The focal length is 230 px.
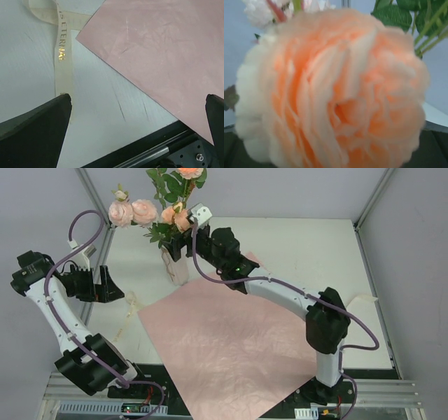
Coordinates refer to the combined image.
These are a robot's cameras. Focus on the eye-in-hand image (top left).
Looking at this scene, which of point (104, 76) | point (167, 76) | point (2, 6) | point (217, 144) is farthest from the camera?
point (167, 76)

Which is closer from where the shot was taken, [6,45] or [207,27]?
[6,45]

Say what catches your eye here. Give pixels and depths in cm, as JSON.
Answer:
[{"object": "cream ribbon", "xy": [61, 41], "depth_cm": 34.1}]

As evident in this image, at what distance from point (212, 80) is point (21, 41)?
332 mm

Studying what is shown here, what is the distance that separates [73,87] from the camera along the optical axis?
1.183ft

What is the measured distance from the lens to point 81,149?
37.9 cm

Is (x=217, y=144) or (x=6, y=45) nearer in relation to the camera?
(x=217, y=144)

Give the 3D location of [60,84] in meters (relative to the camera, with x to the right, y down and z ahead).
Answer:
(-0.076, 0.000, 0.355)

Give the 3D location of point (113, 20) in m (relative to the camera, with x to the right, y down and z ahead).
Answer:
(0.004, -0.100, 0.359)

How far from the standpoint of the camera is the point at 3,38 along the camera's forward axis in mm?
328

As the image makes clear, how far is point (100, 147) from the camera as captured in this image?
0.387 metres

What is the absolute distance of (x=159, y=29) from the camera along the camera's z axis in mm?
378

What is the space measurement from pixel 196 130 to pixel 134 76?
0.167m

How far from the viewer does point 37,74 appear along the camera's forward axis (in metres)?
0.346

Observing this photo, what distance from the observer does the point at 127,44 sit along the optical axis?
0.369 metres

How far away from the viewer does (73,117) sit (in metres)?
0.367

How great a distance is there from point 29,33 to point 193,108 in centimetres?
30.5

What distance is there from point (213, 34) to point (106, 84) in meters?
0.221
